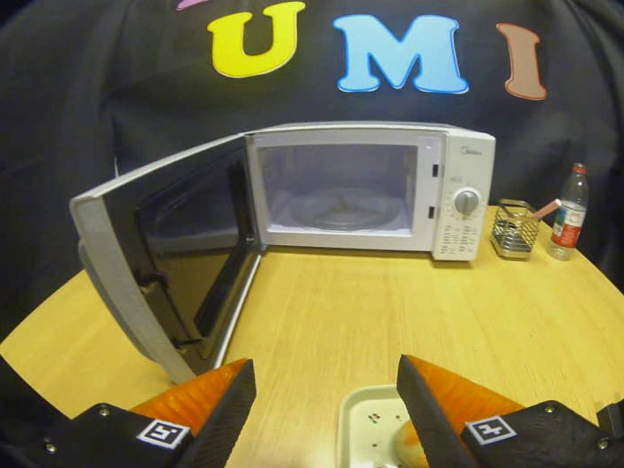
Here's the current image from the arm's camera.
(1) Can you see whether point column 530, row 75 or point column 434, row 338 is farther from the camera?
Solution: point column 530, row 75
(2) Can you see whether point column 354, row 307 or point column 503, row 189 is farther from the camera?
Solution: point column 503, row 189
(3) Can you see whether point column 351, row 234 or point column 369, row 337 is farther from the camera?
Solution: point column 351, row 234
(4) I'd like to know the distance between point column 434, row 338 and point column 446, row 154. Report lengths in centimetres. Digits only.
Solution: 28.3
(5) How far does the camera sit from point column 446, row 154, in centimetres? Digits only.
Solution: 36.4
